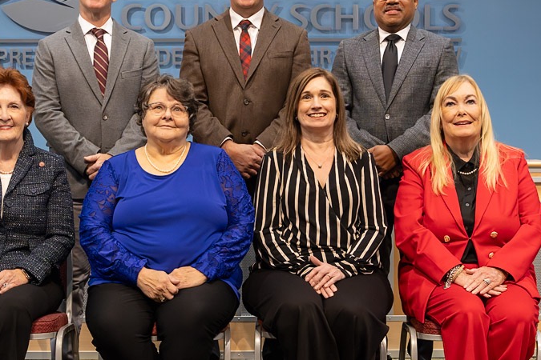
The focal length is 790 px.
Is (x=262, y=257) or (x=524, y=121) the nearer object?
(x=262, y=257)

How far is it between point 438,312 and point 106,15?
1.88 m

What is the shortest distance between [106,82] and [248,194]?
2.77 feet

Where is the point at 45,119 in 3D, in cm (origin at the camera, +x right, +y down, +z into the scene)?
(-96, -26, 331)

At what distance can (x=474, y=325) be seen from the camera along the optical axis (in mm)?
2746

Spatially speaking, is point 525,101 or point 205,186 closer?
point 205,186

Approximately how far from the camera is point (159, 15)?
5715 mm

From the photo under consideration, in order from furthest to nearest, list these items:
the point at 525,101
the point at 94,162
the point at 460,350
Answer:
the point at 525,101 > the point at 94,162 > the point at 460,350

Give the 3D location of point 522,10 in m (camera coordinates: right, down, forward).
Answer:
(1.85, -1.25, 5.88)

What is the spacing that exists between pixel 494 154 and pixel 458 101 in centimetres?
25

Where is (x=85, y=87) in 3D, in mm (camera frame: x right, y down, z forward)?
(-797, -398, 3346)

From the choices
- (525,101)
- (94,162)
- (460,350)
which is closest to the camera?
(460,350)

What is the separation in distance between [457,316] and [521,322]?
22 cm

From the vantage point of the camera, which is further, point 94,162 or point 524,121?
point 524,121

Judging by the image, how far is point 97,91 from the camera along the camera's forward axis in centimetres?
335

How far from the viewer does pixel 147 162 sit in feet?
9.84

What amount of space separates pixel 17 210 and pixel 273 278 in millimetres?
991

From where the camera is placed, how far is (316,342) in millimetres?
2711

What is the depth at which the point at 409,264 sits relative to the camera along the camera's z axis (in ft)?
10.1

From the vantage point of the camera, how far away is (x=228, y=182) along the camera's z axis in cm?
298

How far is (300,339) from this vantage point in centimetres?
270

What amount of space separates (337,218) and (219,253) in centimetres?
47

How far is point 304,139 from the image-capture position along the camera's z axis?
10.2 feet
